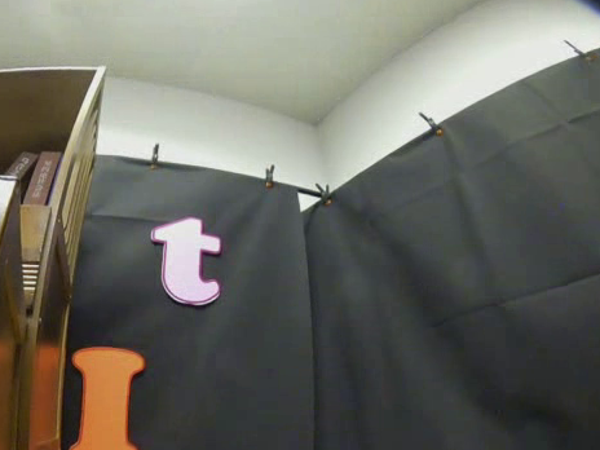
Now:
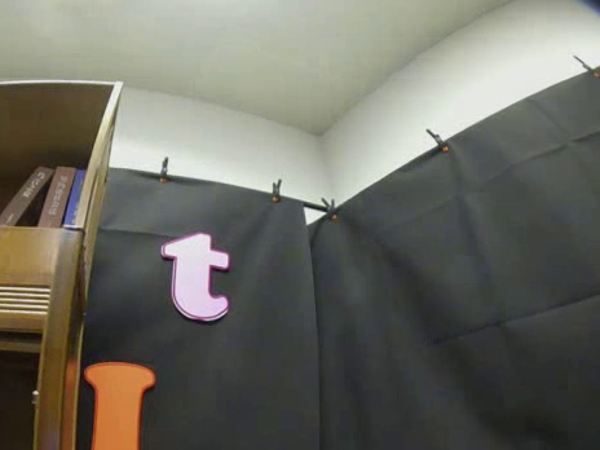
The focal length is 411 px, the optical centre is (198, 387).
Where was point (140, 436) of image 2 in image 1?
[129, 422]
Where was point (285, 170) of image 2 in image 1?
[279, 157]
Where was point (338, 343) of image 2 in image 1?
[332, 328]
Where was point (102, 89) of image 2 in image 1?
[85, 74]
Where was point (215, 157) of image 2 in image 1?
[208, 145]
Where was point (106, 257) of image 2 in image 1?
[95, 243]
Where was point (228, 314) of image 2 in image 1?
[219, 299]
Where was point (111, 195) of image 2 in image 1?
[100, 181]
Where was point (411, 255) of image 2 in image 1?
[406, 237]
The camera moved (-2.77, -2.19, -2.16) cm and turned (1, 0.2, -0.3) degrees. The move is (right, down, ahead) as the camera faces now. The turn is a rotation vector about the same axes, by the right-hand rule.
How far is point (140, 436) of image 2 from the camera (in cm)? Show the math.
Match in image 1: (129, 422)
Lens distortion: too large to triangulate
Depth ~ 96.2 cm
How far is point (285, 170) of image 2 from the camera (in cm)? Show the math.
Match in image 1: (279, 157)
Lens distortion: too large to triangulate
Depth ~ 200.9 cm
